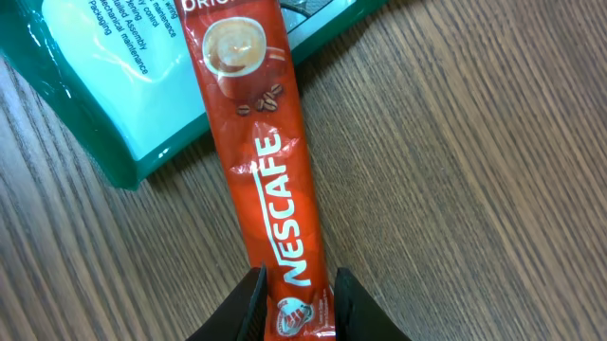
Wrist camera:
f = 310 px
Q1. how much to move the arm left or right and up or down so it lines up with the red Nescafe stick seen at (261, 162)
Use cm. Number only. Positive means right and up.
A1. [-1.1, 3.6]

Q2. Is the red Nescafe stick seen at (261, 162) beyond where the jaws end up after a 2 centimeters advance along their pointing direction? (Y/N)
A2. N.

